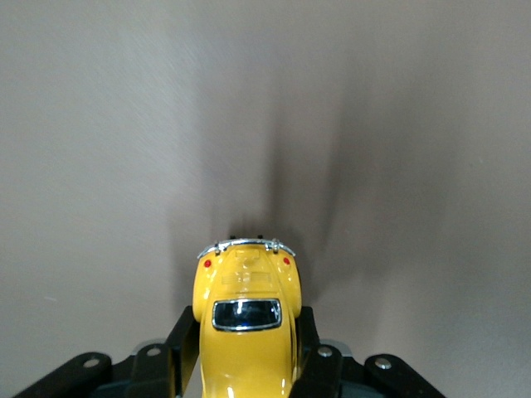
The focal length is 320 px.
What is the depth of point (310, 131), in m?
0.16
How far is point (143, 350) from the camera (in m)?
0.12
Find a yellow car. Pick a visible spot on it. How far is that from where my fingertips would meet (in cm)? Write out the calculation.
Where the fingertips would meet: pixel (247, 324), depth ≈ 16.4 cm
Yellow car: pixel (246, 304), depth ≈ 12.4 cm
Forward = object depth - fingertip depth = 12.4 - 16.4 = -4.0 cm
Right of the fingertips ≈ 0.2 cm
Down from the fingertips ≈ -2.3 cm
Total distance = sqrt(forward^2 + right^2 + down^2) = sqrt((-4.0)^2 + 0.2^2 + (-2.3)^2) = 4.6 cm
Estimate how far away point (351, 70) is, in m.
0.15
